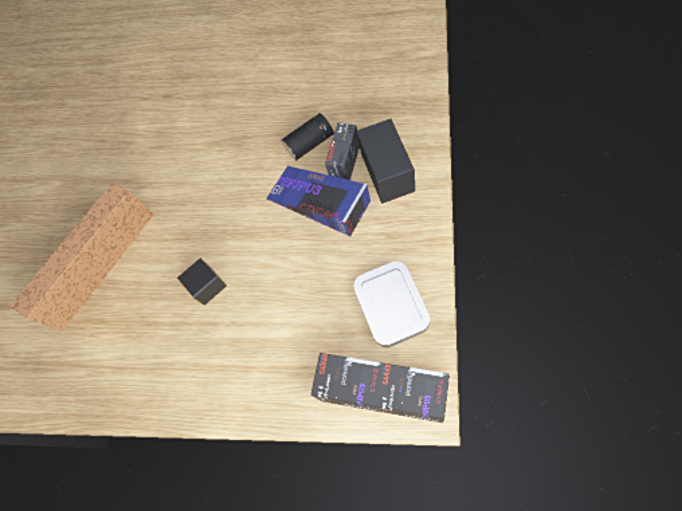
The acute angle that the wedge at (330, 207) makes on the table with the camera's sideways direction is 29 degrees.
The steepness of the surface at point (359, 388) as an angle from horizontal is 0 degrees.
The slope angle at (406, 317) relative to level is 0 degrees.
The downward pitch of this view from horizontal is 67 degrees.
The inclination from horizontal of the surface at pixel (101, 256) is 90 degrees.
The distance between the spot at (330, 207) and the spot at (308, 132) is 11.3cm.
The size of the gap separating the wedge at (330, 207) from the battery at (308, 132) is 0.9cm.
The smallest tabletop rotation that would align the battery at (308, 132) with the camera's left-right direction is 37 degrees.
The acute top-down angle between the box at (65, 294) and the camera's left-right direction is 58 degrees.
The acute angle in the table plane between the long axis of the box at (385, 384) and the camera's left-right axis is 11 degrees.
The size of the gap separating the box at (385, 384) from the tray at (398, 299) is 2.6cm.
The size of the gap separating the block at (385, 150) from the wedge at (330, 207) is 1.1cm.
